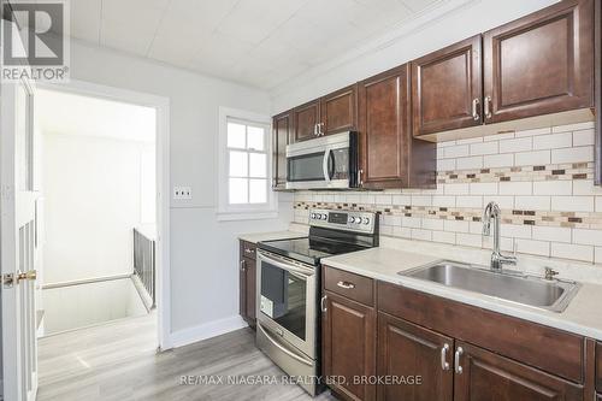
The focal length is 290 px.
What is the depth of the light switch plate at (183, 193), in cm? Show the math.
Edges: (173, 193), (192, 193)
Real span ≈ 16.9 cm
Apparent span = 192 − 173 = 19 px
Distance from the camera = focal length × real span ÷ apparent span = 290 × 16.9 ÷ 19 = 257.9 cm
